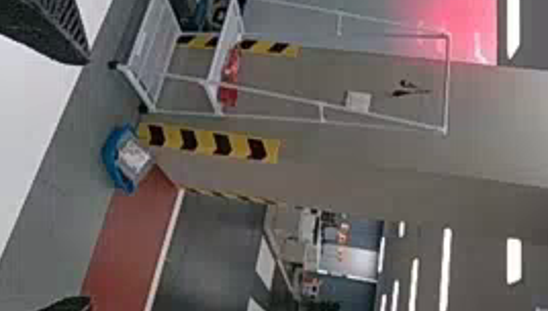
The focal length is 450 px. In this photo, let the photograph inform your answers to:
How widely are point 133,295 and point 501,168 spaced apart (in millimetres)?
2190

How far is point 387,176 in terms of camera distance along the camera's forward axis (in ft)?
7.543

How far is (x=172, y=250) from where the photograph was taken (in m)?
3.244

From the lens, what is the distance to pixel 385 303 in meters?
11.388

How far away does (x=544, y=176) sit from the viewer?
2.081 meters

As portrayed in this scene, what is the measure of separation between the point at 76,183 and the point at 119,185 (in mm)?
310

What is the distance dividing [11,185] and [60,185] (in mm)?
1474

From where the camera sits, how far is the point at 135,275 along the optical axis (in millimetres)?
2680

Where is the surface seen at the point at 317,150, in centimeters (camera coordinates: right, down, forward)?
(22.4, -2.4, 228.8)

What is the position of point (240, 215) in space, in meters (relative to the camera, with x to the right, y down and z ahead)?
(-0.403, 0.720, 5.245)

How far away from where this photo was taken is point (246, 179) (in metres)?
2.697

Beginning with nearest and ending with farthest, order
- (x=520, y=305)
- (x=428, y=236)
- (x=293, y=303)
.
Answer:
(x=520, y=305)
(x=428, y=236)
(x=293, y=303)

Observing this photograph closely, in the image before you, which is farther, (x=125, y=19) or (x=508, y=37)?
(x=508, y=37)

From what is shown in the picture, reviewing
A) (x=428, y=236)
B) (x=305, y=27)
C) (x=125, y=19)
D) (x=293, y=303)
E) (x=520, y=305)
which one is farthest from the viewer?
(x=293, y=303)

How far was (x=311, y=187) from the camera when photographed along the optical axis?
2.605m

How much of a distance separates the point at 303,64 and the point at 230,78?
18.64 inches

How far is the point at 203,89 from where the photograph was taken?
2490 mm

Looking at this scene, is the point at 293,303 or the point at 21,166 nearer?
the point at 21,166

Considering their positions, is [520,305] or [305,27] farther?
[520,305]

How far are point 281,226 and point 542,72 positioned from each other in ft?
17.340

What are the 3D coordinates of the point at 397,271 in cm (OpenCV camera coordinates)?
(289.5, 271.5, 1030.9)

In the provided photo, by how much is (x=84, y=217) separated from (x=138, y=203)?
545 millimetres

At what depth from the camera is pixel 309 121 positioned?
2.201m
